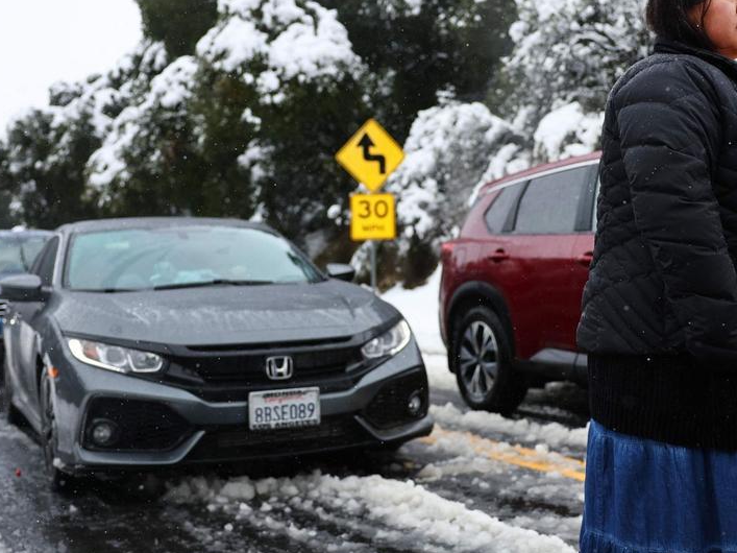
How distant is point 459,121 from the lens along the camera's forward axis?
18817 millimetres

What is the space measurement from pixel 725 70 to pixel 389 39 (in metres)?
22.7

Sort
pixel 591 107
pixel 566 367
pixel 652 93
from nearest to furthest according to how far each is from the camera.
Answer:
1. pixel 652 93
2. pixel 566 367
3. pixel 591 107

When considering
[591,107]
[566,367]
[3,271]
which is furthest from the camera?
[591,107]

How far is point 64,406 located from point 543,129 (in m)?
11.4

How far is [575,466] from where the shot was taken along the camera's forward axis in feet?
18.9

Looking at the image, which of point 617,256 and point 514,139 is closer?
point 617,256

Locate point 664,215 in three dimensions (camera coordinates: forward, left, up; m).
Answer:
(2.54, -0.68, 0.14)

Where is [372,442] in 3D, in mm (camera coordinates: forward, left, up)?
(5596, -21, -845)

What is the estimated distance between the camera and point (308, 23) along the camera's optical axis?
932 inches

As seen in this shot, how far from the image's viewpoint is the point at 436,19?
957 inches

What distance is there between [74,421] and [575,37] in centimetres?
1290

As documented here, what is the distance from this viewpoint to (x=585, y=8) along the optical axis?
16572 mm

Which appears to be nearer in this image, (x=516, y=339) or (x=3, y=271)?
(x=516, y=339)

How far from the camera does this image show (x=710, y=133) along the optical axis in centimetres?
259

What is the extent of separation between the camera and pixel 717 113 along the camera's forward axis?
8.59 ft

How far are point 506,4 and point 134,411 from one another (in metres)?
18.0

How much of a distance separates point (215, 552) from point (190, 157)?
2328 cm

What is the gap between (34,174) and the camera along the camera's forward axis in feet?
129

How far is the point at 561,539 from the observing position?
4363 mm

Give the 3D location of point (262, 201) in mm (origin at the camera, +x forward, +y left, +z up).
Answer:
(25393, 2417, 1691)

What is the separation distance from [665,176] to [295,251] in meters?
4.75

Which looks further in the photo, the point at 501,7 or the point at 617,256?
the point at 501,7
